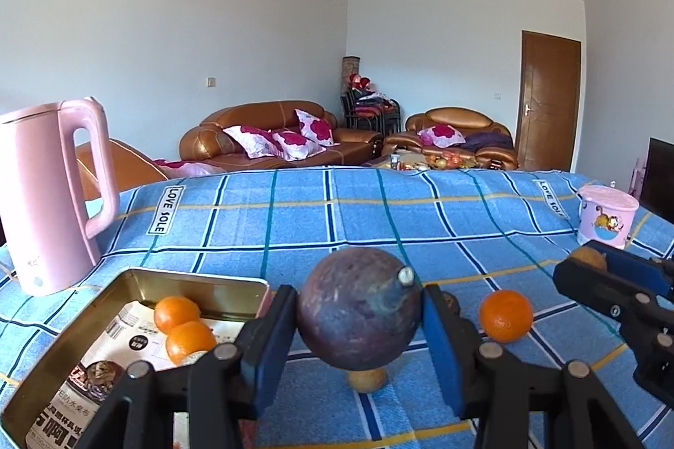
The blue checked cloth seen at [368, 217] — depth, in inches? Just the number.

15.6

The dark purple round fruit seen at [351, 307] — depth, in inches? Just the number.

3.9

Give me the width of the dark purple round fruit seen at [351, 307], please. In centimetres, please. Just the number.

4.5

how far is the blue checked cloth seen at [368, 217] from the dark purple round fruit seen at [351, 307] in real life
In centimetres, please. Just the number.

29.9

